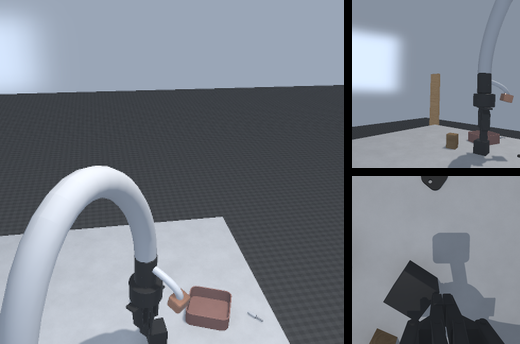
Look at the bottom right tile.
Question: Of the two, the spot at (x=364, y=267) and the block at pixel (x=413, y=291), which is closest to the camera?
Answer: Going with the block at pixel (x=413, y=291).

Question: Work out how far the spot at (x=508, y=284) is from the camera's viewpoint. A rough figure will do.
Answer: Close to 18 cm.

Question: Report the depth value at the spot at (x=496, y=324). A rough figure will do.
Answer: Roughly 19 cm.

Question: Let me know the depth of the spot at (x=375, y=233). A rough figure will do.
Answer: About 16 cm from the camera.

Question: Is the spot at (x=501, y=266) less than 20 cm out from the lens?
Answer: Yes.

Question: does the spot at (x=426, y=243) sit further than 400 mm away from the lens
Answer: No.

